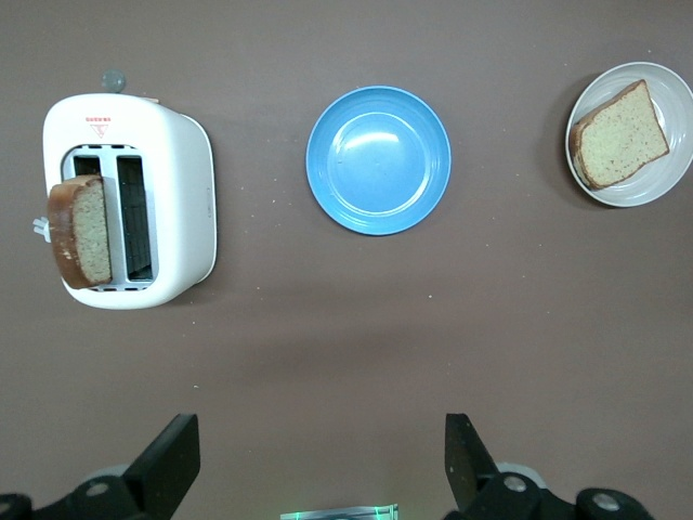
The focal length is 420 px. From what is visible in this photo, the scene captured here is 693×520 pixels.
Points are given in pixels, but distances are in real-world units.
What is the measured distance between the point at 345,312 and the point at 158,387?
0.307 meters

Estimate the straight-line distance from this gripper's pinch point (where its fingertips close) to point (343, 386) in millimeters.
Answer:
507

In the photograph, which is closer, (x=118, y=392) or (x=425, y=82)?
(x=425, y=82)

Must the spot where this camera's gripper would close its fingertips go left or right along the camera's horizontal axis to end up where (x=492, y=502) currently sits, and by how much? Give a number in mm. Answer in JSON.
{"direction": "right", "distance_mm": 43}

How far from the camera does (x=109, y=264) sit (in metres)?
0.439

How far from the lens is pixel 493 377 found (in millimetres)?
671

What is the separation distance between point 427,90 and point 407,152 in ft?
0.294

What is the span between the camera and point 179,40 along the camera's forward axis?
1.799ft

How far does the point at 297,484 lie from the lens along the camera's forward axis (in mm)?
680

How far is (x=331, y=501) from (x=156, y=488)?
2.164 ft

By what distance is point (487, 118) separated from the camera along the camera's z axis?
0.597m

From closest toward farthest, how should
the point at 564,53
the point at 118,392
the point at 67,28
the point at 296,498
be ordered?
the point at 67,28
the point at 564,53
the point at 118,392
the point at 296,498

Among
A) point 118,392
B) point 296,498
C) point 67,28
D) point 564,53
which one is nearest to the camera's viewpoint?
point 67,28

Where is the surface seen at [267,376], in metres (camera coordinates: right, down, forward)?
(-0.127, 0.172, 0.643)

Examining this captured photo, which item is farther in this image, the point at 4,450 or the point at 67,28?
the point at 4,450

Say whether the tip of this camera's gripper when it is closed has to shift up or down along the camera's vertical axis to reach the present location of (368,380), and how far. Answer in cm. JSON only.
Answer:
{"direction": "down", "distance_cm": 12.0}

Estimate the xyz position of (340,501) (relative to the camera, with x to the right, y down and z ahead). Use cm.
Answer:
(-1.7, 39.2, 69.1)

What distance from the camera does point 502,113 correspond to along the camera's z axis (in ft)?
1.960

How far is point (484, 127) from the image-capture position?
599 millimetres

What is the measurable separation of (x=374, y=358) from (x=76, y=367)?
44.6cm

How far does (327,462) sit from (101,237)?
48.1 centimetres

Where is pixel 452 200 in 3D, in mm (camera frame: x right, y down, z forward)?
(149, -93, 615)

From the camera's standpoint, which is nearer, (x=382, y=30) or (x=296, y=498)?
(x=382, y=30)

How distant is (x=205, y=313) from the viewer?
0.618m

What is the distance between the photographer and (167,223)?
1.419 ft

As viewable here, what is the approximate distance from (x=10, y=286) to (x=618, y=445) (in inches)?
38.98

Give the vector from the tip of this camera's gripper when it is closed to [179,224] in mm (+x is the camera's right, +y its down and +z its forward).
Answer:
(-171, -104, 279)
